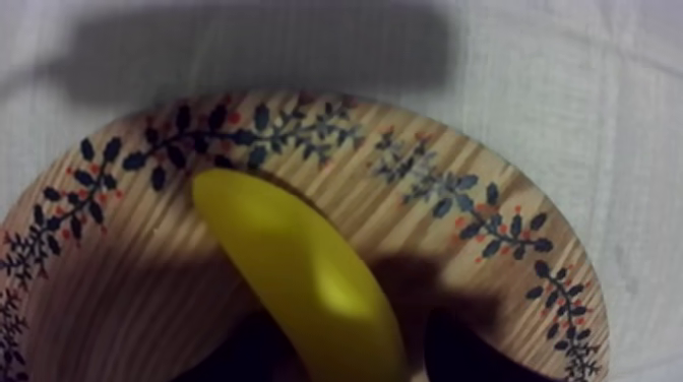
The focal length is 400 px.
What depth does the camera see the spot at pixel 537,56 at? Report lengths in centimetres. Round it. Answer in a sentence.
I'd say 13 cm.
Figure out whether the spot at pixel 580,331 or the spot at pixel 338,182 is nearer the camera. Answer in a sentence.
The spot at pixel 338,182 is closest.
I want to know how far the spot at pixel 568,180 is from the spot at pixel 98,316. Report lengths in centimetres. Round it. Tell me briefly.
20 cm
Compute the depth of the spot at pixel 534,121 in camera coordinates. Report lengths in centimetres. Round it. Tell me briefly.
Approximately 14 cm.
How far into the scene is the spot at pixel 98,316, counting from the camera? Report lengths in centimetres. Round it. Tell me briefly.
Approximately 13 cm.
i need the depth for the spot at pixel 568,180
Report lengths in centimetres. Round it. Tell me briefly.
Around 15 cm.
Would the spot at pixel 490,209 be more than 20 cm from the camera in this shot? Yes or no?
no
